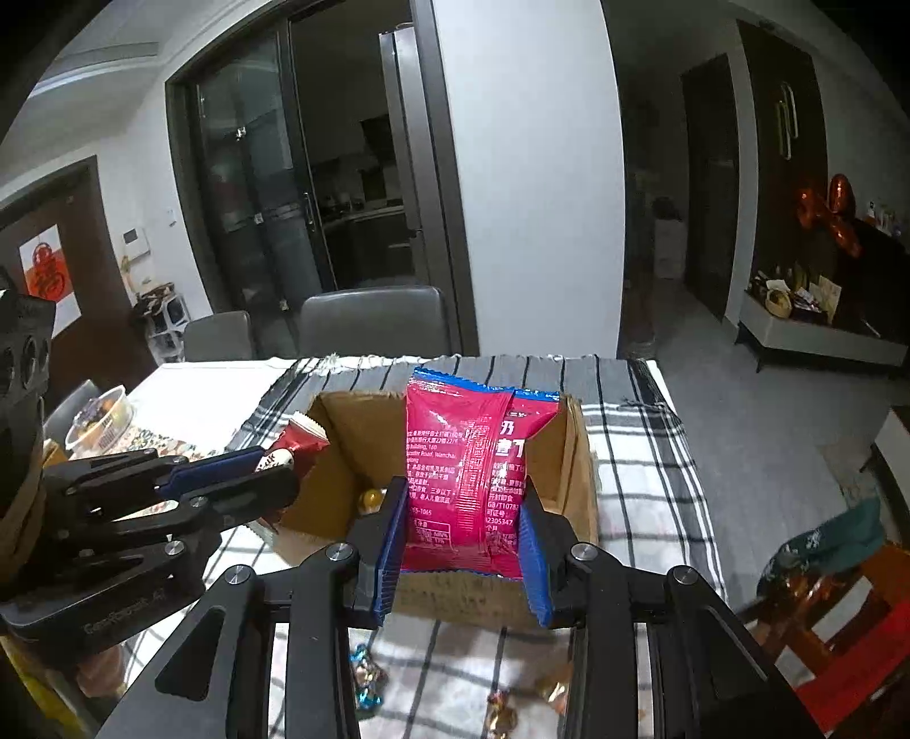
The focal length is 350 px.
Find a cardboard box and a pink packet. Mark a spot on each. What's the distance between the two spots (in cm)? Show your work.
Cardboard box: pixel (364, 424), depth: about 32.5 cm
Pink packet: pixel (469, 430), depth: about 11.4 cm
Difference across the image: about 9.6 cm
Depth difference = 32.5 - 11.4 = 21.1 cm
Distance = sqrt(difference across the image^2 + depth difference^2) = sqrt(9.6^2 + 21.1^2) = 23.2 cm
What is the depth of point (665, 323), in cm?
214.9
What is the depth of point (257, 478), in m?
0.119
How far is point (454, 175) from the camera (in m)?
1.094
